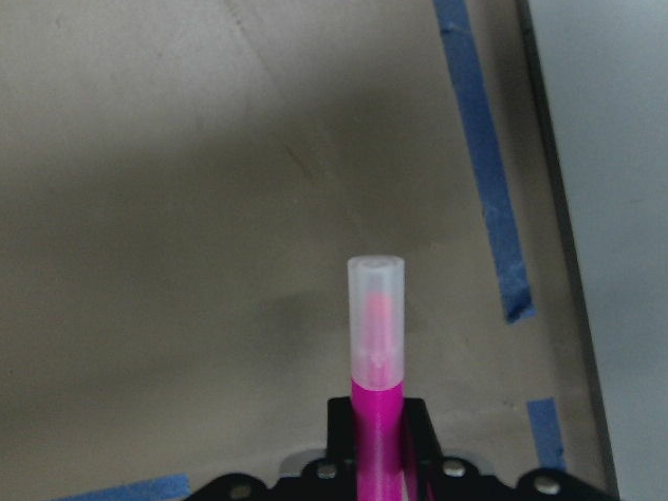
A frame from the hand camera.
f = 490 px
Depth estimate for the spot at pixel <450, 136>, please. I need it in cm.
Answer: 16.6 cm
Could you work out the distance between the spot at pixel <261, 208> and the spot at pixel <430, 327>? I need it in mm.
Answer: 74 mm
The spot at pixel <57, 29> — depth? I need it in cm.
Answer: 16.7 cm
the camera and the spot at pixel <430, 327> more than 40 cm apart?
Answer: no
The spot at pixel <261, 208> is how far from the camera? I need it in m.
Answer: 0.174 m
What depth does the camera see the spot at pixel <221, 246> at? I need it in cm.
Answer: 17.7 cm
